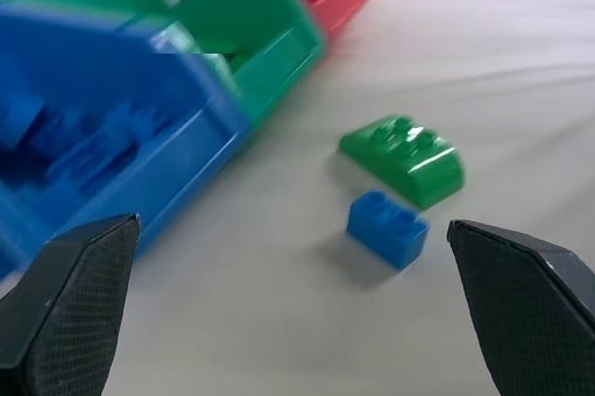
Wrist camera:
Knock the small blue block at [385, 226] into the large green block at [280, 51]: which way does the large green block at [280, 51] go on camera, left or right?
Left.
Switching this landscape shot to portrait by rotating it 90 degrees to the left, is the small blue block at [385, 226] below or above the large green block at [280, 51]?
Above.
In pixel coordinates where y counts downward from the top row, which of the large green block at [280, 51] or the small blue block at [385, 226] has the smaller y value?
The large green block.
